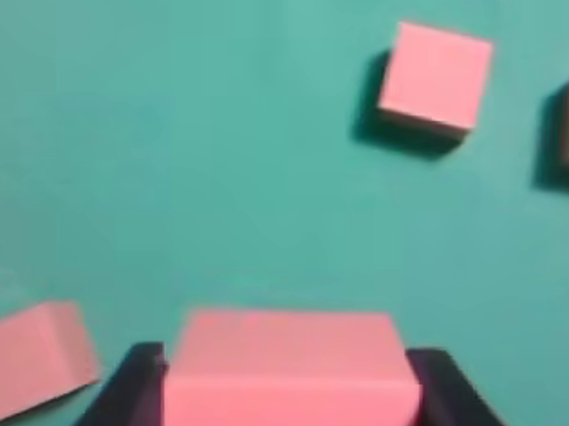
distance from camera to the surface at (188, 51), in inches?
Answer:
12.7 in.
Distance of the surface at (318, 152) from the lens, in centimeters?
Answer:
The camera is 31.3 cm from the surface at (318, 152).
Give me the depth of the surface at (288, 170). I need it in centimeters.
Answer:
It's about 31.4 cm away.
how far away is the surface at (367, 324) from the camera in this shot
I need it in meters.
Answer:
It's roughly 0.127 m from the lens.
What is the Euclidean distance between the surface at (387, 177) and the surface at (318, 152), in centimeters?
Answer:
I'd say 2.6 cm.
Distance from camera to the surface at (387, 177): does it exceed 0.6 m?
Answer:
No.
